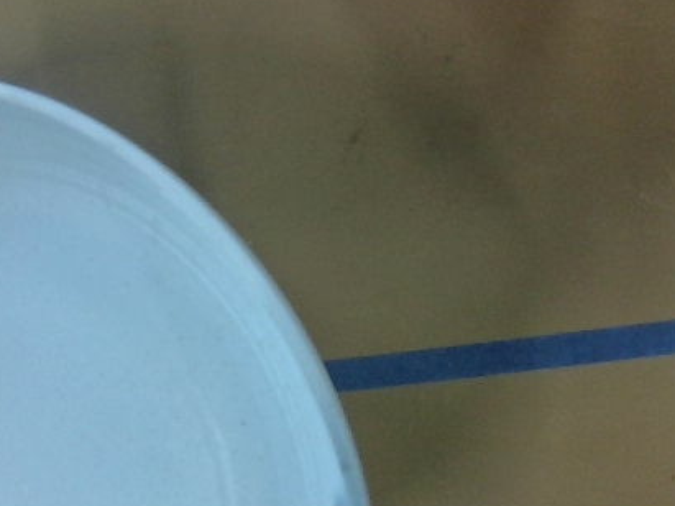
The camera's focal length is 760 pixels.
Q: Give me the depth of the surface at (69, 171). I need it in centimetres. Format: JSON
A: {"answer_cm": 16.2}
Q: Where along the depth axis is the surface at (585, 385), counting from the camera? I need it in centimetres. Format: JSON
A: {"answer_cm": 21.7}
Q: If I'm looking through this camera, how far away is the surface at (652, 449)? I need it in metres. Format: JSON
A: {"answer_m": 0.219}
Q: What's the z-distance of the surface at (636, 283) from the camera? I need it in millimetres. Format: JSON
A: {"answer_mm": 212}
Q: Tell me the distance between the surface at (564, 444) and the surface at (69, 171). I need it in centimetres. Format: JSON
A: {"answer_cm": 15.4}
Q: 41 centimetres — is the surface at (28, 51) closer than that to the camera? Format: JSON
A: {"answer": true}
